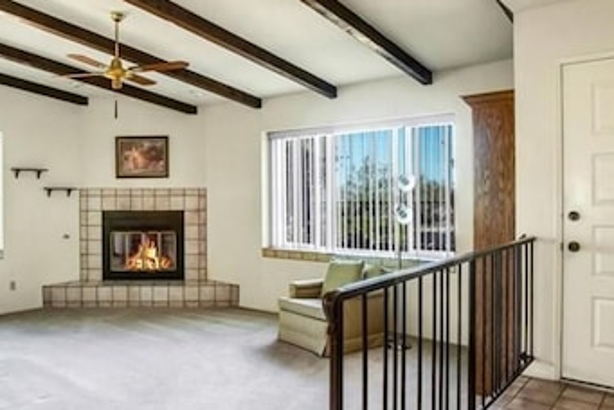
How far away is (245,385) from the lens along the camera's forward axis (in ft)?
11.9

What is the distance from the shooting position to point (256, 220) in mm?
6305

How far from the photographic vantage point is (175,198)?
654 cm

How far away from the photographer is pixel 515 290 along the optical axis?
3.46 meters

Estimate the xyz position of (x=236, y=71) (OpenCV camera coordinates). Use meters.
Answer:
(-0.74, -1.38, 5.25)

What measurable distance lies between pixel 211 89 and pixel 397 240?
2.49 metres

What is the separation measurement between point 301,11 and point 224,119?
2886mm

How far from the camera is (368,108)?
553cm

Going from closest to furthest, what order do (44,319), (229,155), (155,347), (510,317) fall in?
(510,317), (155,347), (44,319), (229,155)

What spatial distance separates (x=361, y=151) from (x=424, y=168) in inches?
27.9

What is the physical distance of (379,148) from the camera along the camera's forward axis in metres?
5.55

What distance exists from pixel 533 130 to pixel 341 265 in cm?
201

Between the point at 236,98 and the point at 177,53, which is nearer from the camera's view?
the point at 177,53

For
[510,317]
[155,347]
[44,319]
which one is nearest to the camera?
[510,317]

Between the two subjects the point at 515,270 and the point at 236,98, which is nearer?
the point at 515,270

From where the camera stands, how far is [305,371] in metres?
4.00

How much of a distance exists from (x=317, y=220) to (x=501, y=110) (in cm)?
268

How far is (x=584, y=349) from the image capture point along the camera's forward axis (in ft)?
11.5

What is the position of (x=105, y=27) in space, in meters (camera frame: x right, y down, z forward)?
(-1.73, -1.52, 4.18)

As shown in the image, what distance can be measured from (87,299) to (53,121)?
228 cm

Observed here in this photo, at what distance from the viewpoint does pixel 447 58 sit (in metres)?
4.75

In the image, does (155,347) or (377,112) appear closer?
(155,347)

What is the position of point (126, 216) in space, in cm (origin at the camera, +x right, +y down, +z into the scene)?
(-237, 15, 649)
